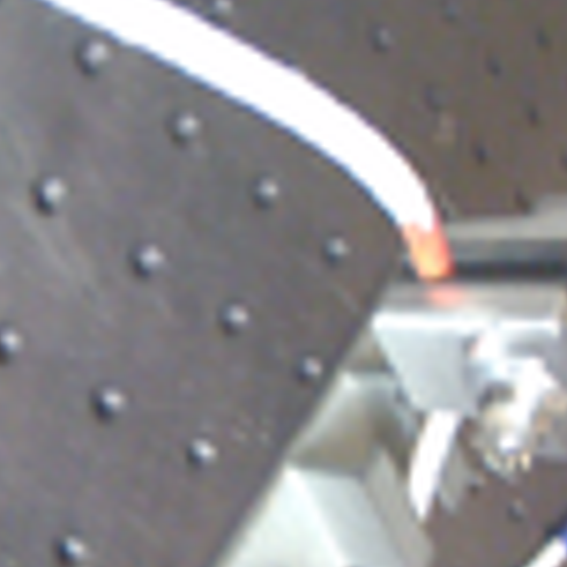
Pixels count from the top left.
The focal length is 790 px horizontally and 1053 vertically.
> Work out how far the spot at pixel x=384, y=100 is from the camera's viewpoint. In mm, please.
219mm
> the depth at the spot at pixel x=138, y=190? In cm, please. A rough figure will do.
17cm
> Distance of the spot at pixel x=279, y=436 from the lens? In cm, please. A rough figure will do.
19cm
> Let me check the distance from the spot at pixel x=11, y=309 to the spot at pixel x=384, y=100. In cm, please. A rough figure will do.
11cm
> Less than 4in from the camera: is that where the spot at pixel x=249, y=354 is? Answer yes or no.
No
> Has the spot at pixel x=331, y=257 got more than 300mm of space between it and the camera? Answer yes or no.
No
